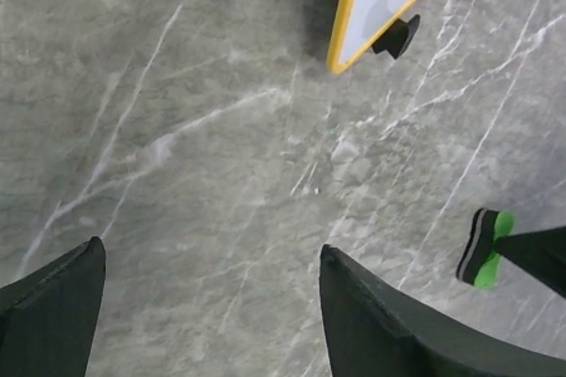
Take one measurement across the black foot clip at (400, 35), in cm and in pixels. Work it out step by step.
True size ≈ 3.1 cm
Endpoints: (386, 51), (419, 15)
Apparent size = sqrt((419 - 386)^2 + (51 - 15)^2) = 49 px
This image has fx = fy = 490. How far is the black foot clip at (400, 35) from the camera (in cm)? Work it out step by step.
Depth = focal length * true size / apparent size = 490 * 3.1 / 49 = 31.0 cm
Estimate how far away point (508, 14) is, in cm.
40.9
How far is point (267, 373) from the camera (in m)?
0.36
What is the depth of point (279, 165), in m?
0.32
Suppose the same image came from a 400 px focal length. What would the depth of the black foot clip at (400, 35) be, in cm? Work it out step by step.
Depth = focal length * true size / apparent size = 400 * 3.1 / 49 = 25.3 cm
